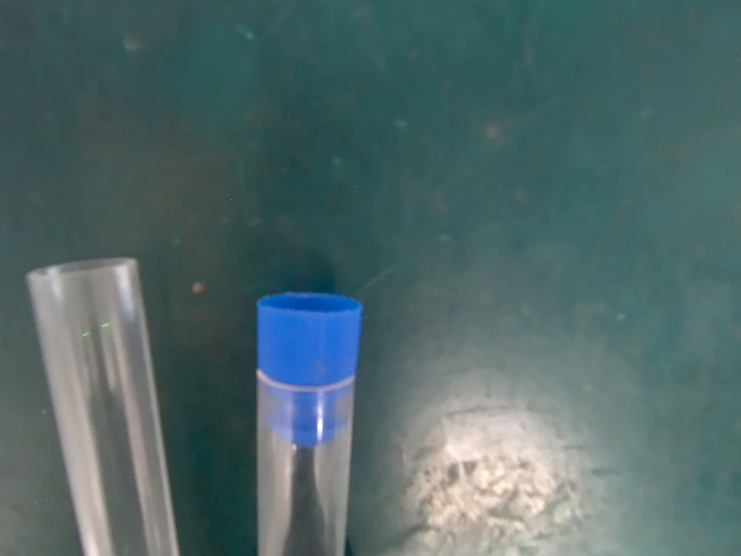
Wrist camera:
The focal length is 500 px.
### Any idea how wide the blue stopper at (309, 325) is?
About 0.015 meters.

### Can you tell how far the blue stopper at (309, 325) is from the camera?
About 0.071 meters.

